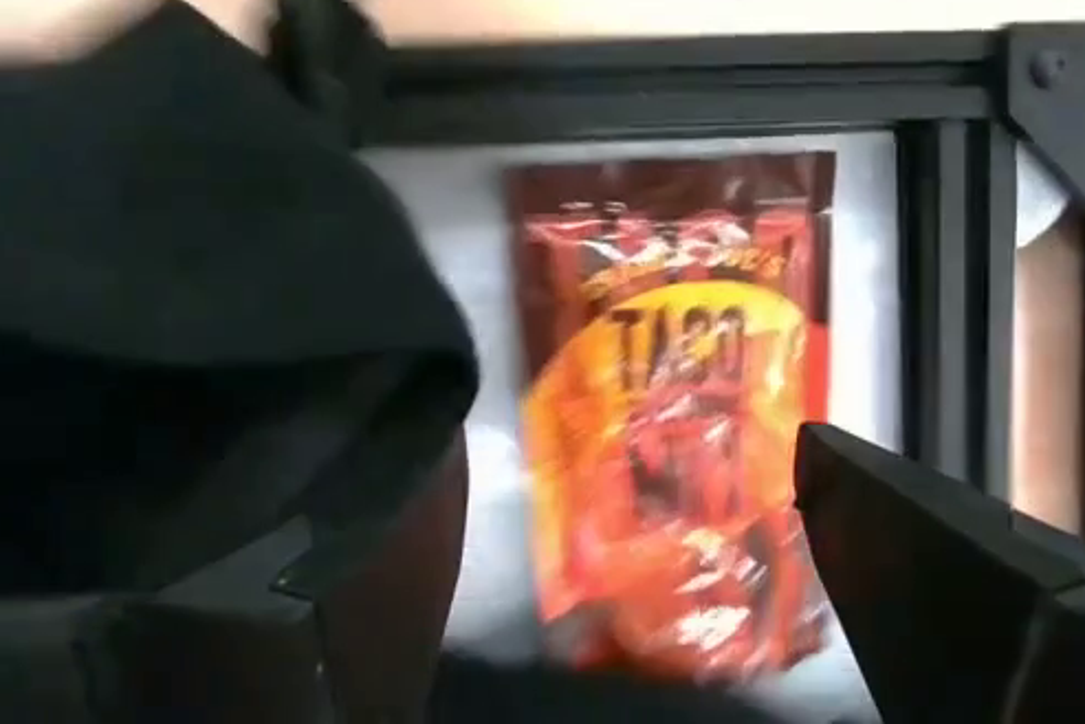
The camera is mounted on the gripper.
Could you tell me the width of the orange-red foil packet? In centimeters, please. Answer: 7.8 cm
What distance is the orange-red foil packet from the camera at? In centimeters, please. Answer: 18.0 cm
